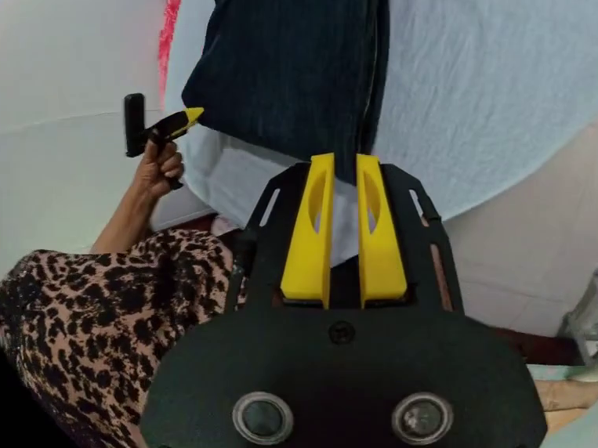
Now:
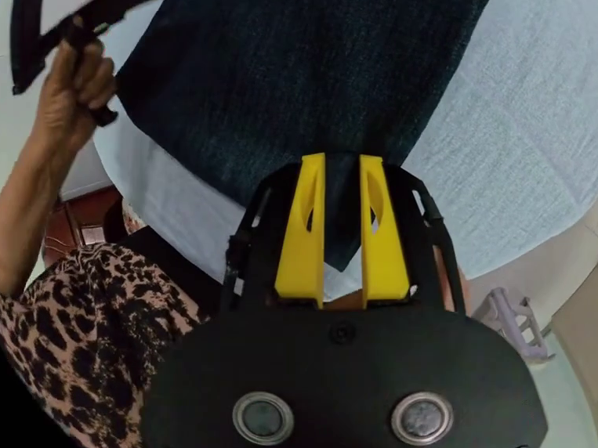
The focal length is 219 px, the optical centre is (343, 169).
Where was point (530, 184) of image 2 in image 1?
[532, 46]
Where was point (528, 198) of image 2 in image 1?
[539, 62]
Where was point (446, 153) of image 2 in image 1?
[426, 47]
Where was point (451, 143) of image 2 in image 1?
[427, 38]
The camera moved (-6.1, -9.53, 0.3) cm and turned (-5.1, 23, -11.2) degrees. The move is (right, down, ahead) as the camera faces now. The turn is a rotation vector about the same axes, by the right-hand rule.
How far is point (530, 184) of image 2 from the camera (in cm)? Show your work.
In image 1: (532, 46)
Lens distortion: too large to triangulate
Depth by eye ≈ 15.5 cm
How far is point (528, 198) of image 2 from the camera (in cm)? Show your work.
In image 1: (539, 62)
Lens distortion: too large to triangulate
Depth by eye ≈ 15.8 cm
